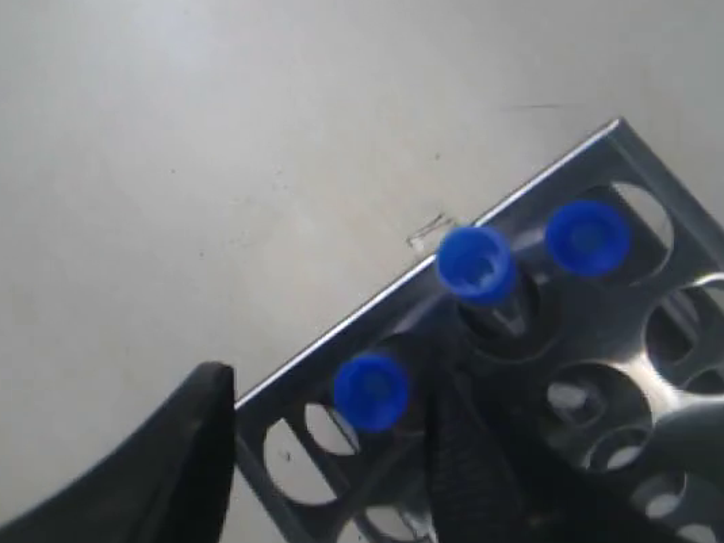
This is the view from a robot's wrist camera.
Euclidean distance to the rack at (640,172) from fingertips	7.5 centimeters
